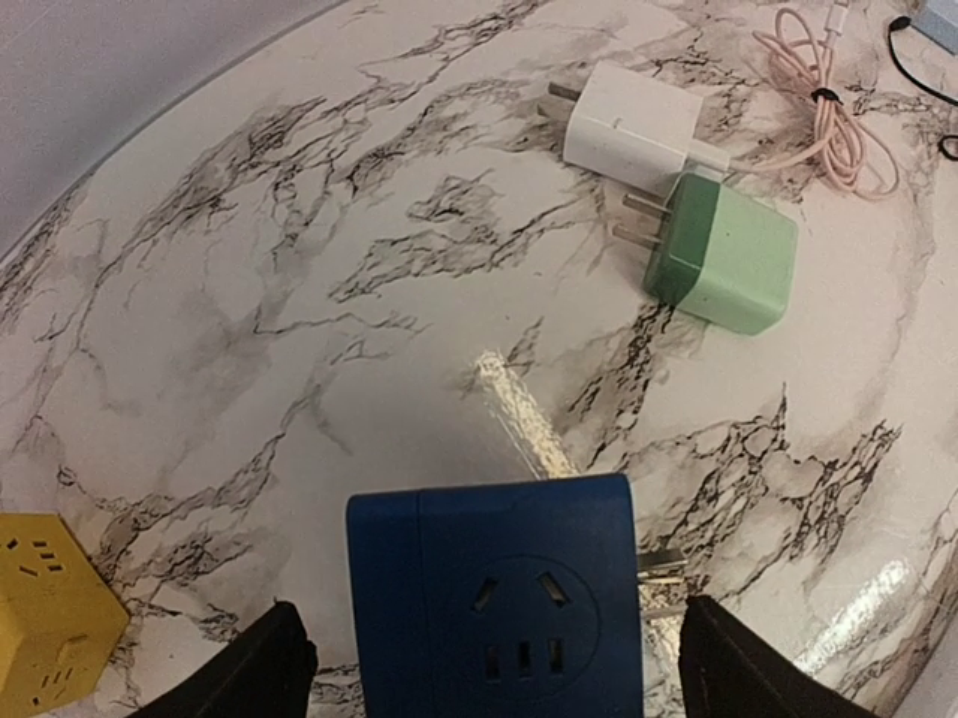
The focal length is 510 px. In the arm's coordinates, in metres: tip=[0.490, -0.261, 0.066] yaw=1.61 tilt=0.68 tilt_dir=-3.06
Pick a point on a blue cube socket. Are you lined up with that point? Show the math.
Blue cube socket: pixel (497, 591)
Spot straight below the gripper: (493, 632)
Gap right in the image ~ 0.000 m
Gap up in the image ~ 0.009 m
Image right, in the arm's axes = (cos(yaw), sin(yaw)) = (cos(1.61), sin(1.61)) = (-0.039, 0.999)
Image up, in the arm's axes = (-sin(yaw), cos(yaw)) = (-0.999, -0.039)
Move = gap right * image right + gap up * image up = 0.000 * (-0.039, 0.999) + 0.009 * (-0.999, -0.039) = (-0.009, 0.000) m
New position = tip + move = (0.490, -0.261) + (-0.009, 0.000) = (0.481, -0.261) m
Distance to move = sqrt((-0.009)**2 + 0.000**2) = 0.009 m
Lined up (within 0.02 m)? 0.009 < 0.02, so yes
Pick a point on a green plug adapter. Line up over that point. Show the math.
Green plug adapter: pixel (723, 247)
Spot straight below the gripper: (493, 632)
Gap right in the image ~ 0.071 m
Gap up in the image ~ 0.099 m
Image right, in the arm's axes = (cos(yaw), sin(yaw)) = (cos(1.61), sin(1.61)) = (-0.039, 0.999)
Image up, in the arm's axes = (-sin(yaw), cos(yaw)) = (-0.999, -0.039)
Move = gap right * image right + gap up * image up = 0.071 * (-0.039, 0.999) + 0.099 * (-0.999, -0.039) = (-0.102, 0.067) m
New position = tip + move = (0.490, -0.261) + (-0.102, 0.067) = (0.388, -0.194) m
Distance to move = sqrt((-0.102)**2 + 0.067**2) = 0.122 m
Lined up to begin with (within 0.02 m)? 0.122 >= 0.02, so no
